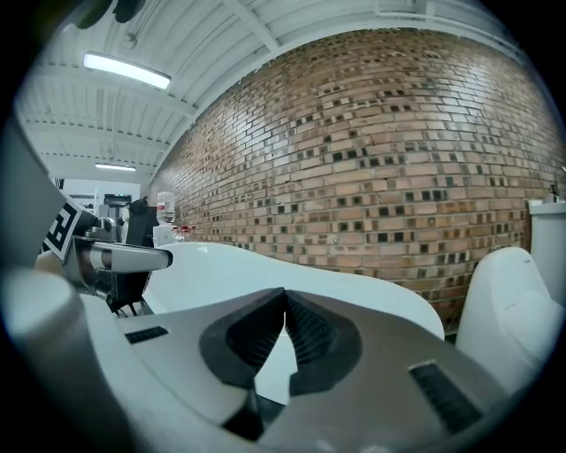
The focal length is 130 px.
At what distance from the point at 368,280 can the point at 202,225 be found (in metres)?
1.420

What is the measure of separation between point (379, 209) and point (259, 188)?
2.273 feet

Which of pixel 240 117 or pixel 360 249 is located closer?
pixel 360 249

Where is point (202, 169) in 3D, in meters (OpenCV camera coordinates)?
(-0.886, -0.595, 1.247)

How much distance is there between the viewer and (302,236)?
28.05 inches

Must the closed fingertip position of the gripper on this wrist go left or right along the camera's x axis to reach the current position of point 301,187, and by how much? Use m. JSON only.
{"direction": "right", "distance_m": 0.098}

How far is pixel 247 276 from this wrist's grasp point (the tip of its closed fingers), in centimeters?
82.9

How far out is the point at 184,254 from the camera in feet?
2.388

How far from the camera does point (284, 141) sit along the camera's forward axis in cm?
74.6

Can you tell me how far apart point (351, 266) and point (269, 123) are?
1025 millimetres

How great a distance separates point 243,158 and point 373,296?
44.84 inches

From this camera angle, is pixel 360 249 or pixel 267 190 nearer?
pixel 360 249

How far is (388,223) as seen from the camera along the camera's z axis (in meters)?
0.505

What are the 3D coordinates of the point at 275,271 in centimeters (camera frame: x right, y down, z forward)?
(-5.1, 26.7, 74.3)

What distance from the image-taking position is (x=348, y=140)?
56.8 cm

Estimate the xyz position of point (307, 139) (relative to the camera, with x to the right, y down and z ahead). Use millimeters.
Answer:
(129, -481, 673)

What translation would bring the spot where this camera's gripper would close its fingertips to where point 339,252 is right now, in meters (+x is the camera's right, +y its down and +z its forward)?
(0.275, 0.084, 0.513)

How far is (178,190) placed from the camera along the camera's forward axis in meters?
1.635

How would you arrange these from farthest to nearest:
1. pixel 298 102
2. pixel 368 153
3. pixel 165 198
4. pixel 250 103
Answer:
pixel 165 198
pixel 250 103
pixel 298 102
pixel 368 153

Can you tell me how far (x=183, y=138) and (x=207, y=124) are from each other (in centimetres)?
87.1

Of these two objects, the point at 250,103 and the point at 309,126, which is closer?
the point at 309,126

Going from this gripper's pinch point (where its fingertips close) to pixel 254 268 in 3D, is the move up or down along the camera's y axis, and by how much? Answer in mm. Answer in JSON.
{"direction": "down", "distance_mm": 228}

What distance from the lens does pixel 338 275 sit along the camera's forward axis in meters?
0.573

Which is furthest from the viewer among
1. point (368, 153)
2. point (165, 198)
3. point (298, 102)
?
point (165, 198)

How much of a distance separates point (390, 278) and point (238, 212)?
3.301ft

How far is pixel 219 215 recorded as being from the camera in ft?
3.533

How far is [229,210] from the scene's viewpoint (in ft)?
3.311
